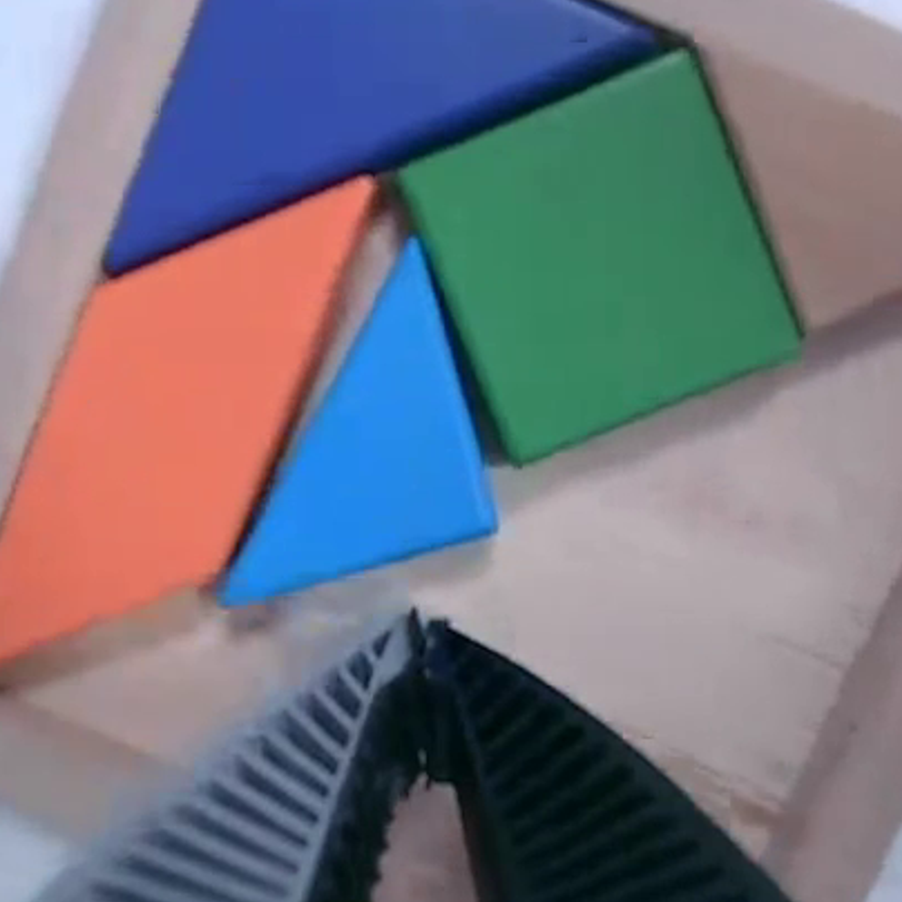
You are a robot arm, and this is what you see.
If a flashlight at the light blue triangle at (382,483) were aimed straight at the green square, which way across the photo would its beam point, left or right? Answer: Right
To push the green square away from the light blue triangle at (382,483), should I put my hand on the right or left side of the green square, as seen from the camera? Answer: Left
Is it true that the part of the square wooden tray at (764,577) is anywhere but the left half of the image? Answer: Yes
